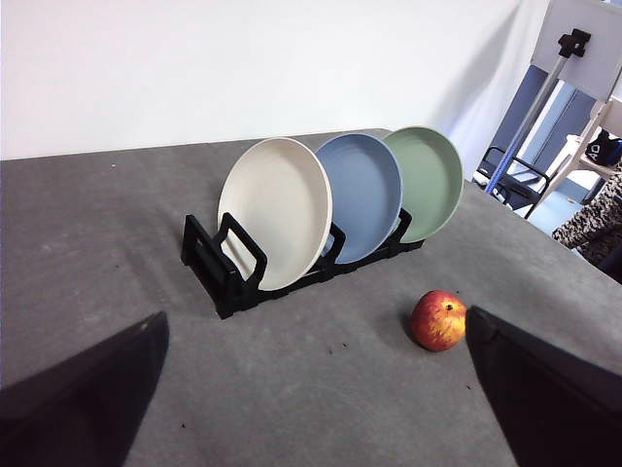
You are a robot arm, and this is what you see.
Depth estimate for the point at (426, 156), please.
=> 0.748 m
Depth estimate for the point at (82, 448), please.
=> 0.060 m
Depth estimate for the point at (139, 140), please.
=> 0.801 m
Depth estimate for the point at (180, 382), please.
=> 0.090 m
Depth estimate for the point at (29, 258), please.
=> 0.543 m
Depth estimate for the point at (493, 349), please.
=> 0.095 m
